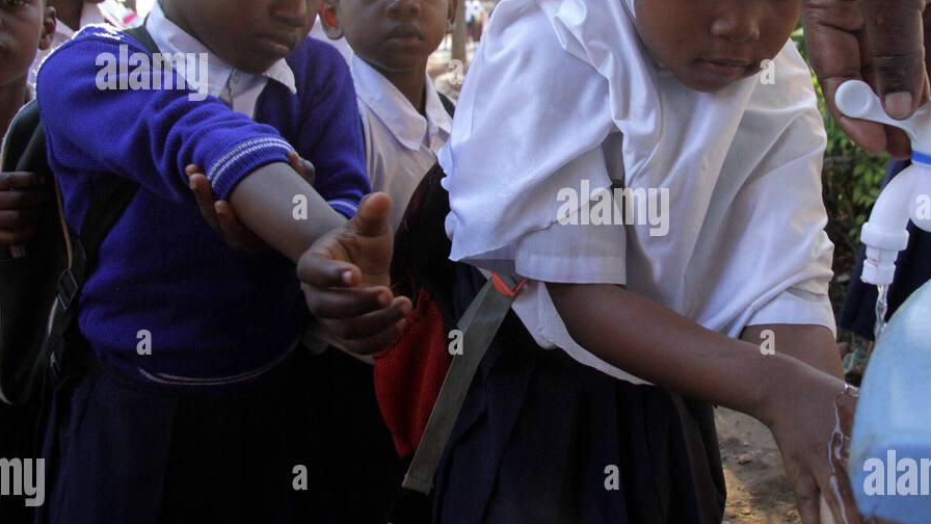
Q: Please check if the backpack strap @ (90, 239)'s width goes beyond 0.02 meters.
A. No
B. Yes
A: B.
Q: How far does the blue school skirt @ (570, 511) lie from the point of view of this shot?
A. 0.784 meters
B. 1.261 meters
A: B.
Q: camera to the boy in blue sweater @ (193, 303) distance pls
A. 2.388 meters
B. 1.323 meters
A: B.
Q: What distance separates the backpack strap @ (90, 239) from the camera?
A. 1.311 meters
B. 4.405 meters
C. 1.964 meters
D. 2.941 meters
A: A.
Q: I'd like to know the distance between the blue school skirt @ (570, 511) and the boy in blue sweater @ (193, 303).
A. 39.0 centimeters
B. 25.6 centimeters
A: A.
